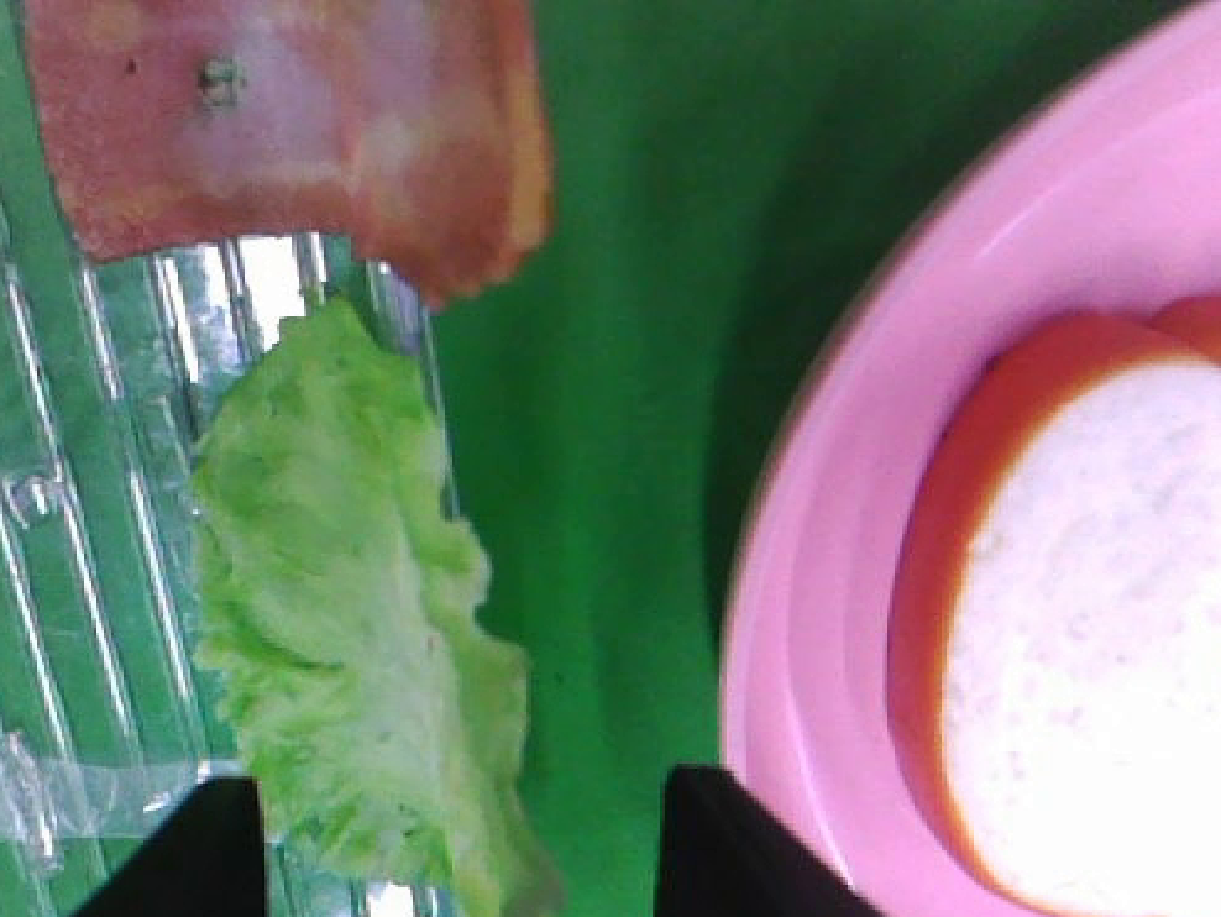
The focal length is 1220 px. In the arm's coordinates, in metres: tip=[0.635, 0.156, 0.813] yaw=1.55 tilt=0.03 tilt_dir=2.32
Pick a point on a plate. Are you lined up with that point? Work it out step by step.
Plate: at (1111, 208)
Going straight down, the gripper lands at: (453, 860)
Error right in the image ≈ 0.093 m
Error up in the image ≈ 0.058 m
Image right, in the arm's axes = (cos(yaw), sin(yaw)) = (cos(1.55), sin(1.55)) = (0.021, 1.000)
Image up, in the arm's axes = (-sin(yaw), cos(yaw)) = (-1.000, 0.021)
Move = error right × image right + error up × image up = 0.093 × (0.021, 1.000) + 0.058 × (-1.000, 0.021) = (-0.056, 0.094) m
Goal = tip + move = (0.635, 0.156) + (-0.056, 0.094) = (0.579, 0.250) m
Distance to move = √((-0.056)² + 0.094²) = 0.109 m
Lined up (within 0.02 m)? 0.109 ≥ 0.02, so no
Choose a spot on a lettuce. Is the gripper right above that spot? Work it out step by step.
Lettuce: at (374, 705)
Going straight down, the gripper lands at: (453, 860)
Error right in the image ≈ -0.010 m
Error up in the image ≈ -0.021 m, ignoring height (the point only appears above the landing spot because of the viewpoint)
Image right, in the arm's axes = (cos(yaw), sin(yaw)) = (cos(1.55), sin(1.55)) = (0.021, 1.000)
Image up, in the arm's axes = (-sin(yaw), cos(yaw)) = (-1.000, 0.021)
Move = error right × image right + error up × image up = -0.010 × (0.021, 1.000) + (-0.021) × (-1.000, 0.021) = (0.021, -0.010) m
Goal = tip + move = (0.635, 0.156) + (0.021, -0.010) = (0.656, 0.146) m
Distance to move = √(0.021² + (-0.010)²) = 0.023 m
Lined up (within 0.02 m)? 0.023 ≥ 0.02, so no
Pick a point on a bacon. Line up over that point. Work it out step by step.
Bacon: at (221, 149)
Going straight down, the gripper lands at: (453, 860)
Error right in the image ≈ -0.032 m
Error up in the image ≈ 0.063 m
Image right, in the arm's axes = (cos(yaw), sin(yaw)) = (cos(1.55), sin(1.55)) = (0.021, 1.000)
Image up, in the arm's axes = (-sin(yaw), cos(yaw)) = (-1.000, 0.021)
Move = error right × image right + error up × image up = -0.032 × (0.021, 1.000) + 0.063 × (-1.000, 0.021) = (-0.064, -0.031) m
Goal = tip + move = (0.635, 0.156) + (-0.064, -0.031) = (0.571, 0.125) m
Distance to move = √((-0.064)² + (-0.031)²) = 0.071 m
Already lined up (within 0.02 m)? 0.071 ≥ 0.02, so no
